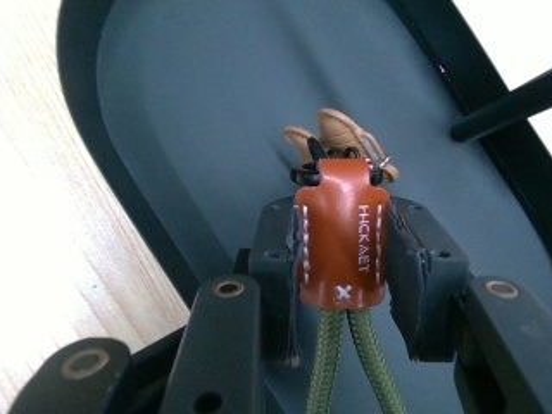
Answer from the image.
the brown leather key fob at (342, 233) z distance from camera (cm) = 8.0
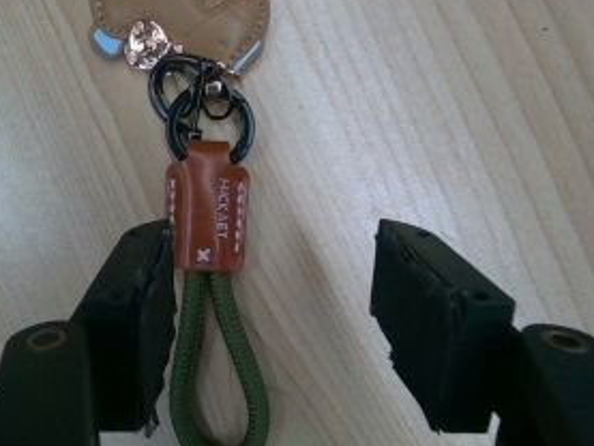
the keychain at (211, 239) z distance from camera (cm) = 13.7
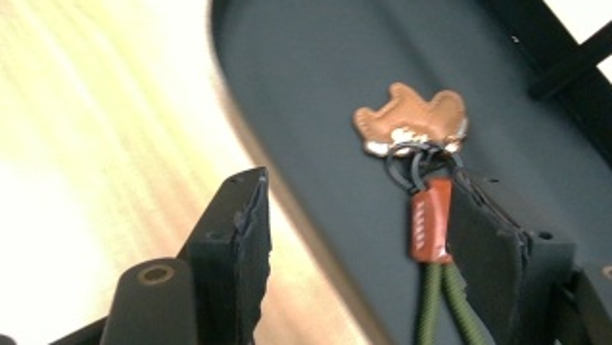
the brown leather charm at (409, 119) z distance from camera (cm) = 21.4
